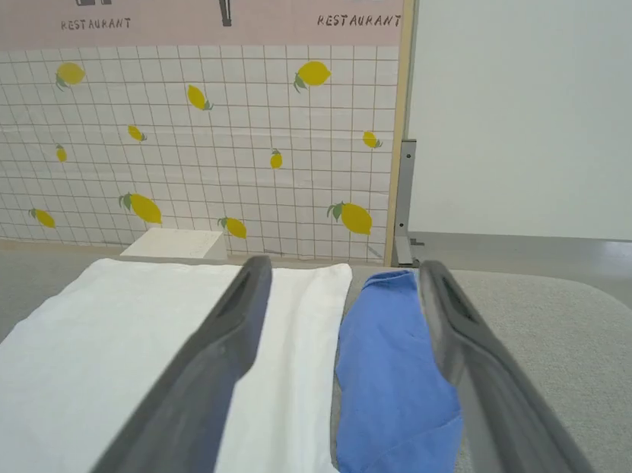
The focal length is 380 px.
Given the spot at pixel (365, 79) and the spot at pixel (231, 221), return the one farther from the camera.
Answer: Looks like the spot at pixel (231, 221).
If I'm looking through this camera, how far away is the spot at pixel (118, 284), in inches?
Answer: Roughly 18.6 inches.
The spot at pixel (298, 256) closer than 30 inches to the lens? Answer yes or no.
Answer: no
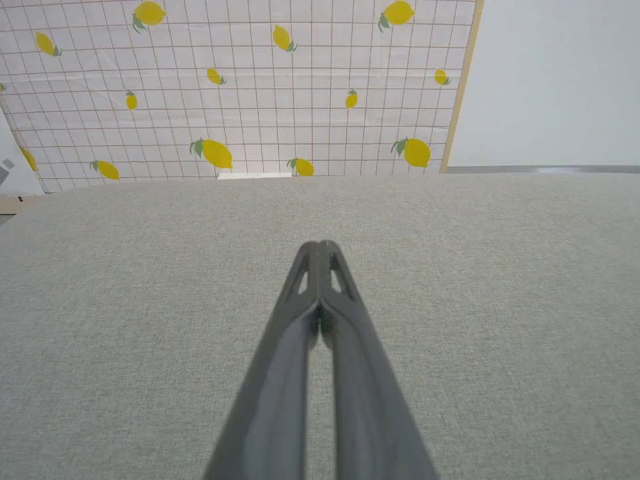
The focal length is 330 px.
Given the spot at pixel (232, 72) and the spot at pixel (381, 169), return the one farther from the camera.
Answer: Looks like the spot at pixel (381, 169).
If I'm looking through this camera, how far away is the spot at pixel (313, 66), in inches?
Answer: Roughly 32.3 inches.
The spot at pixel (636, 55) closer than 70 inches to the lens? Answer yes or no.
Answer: yes
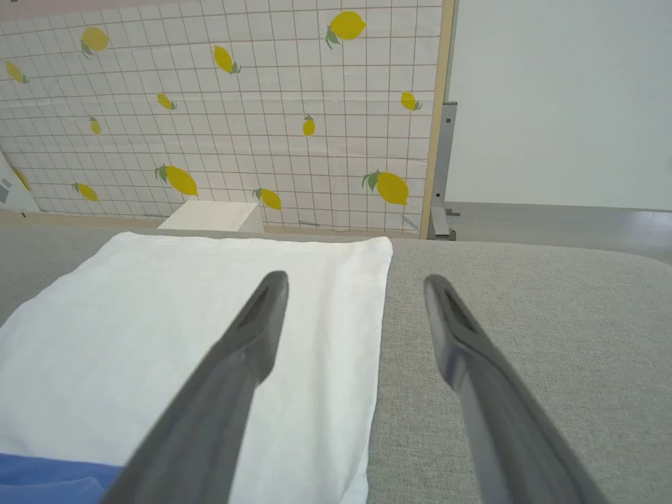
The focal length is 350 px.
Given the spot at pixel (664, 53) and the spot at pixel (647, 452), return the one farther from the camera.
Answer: Looks like the spot at pixel (664, 53).
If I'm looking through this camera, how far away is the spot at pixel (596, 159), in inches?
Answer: Roughly 36.3 inches.
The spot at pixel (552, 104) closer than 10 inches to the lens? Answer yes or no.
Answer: no
